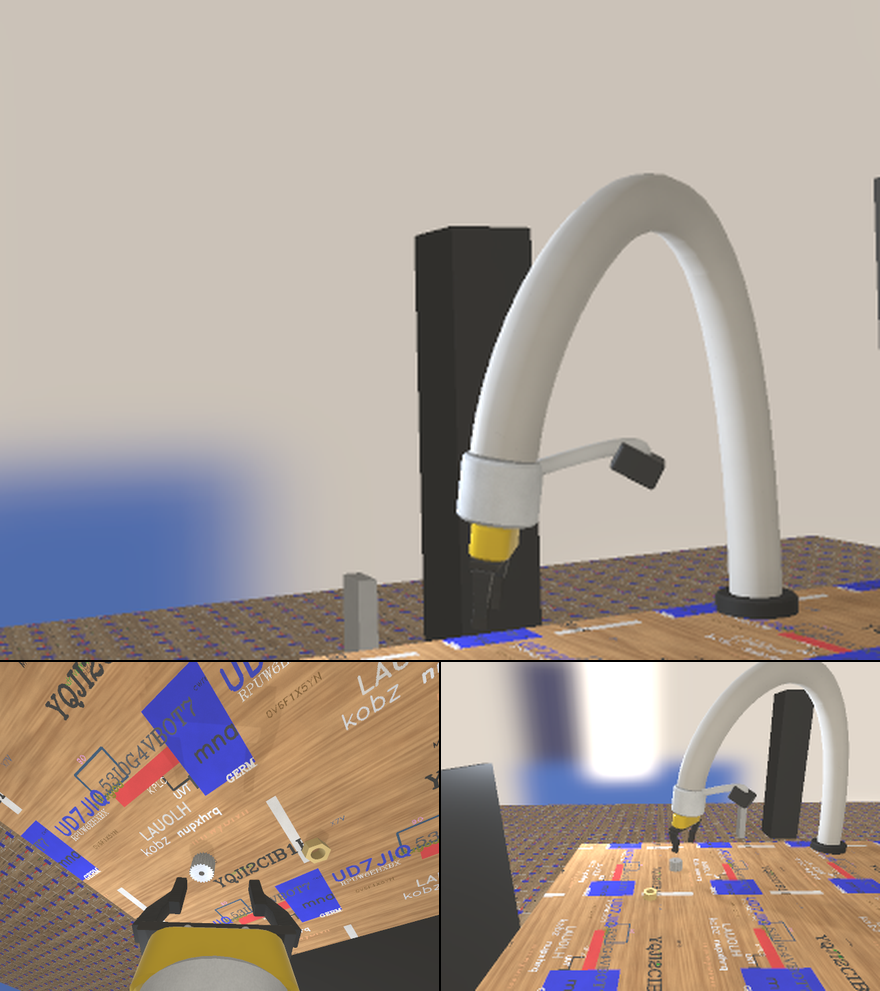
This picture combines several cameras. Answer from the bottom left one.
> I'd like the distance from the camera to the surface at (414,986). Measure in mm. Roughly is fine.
About 373 millimetres.
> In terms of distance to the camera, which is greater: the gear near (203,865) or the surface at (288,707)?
The gear near (203,865).
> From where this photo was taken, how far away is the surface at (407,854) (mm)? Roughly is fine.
About 220 millimetres.
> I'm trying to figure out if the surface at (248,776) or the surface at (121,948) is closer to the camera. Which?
The surface at (248,776).
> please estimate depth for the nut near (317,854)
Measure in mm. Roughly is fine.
About 221 millimetres.
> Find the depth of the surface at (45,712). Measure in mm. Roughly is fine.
About 168 millimetres.
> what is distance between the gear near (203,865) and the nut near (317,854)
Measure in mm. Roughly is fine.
About 144 millimetres.
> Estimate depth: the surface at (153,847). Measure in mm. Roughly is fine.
About 237 millimetres.
